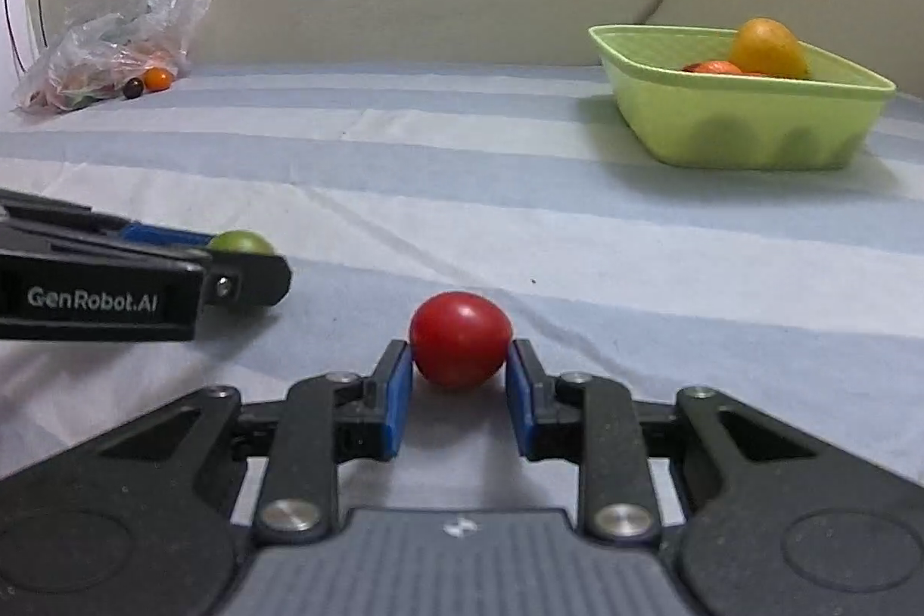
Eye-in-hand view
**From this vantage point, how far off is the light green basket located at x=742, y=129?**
Somewhere near 25.7 cm.

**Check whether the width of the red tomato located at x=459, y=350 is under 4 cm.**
yes

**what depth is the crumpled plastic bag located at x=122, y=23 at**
Somewhere near 54.0 cm.

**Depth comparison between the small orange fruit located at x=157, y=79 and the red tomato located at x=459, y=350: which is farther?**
I'd go with the small orange fruit.

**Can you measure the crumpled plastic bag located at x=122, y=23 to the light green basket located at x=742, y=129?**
About 62.5 cm, straight-line.

